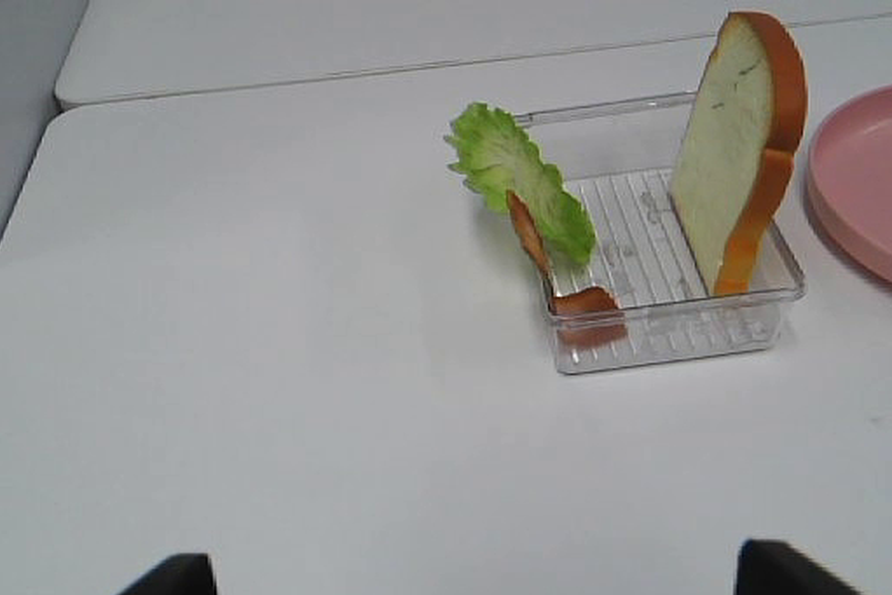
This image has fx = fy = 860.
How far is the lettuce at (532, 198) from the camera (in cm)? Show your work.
Real span ≈ 11.3 cm
Endpoints: (458, 117), (587, 259)
Span in the image = √((587 − 458)² + (259 − 117)²) = 192 px
Depth = focal length × real span / span in the image = 860 × 11.3 / 192 = 50.6 cm
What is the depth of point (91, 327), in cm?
52.1
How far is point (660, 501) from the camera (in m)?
0.418
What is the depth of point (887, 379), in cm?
45.9
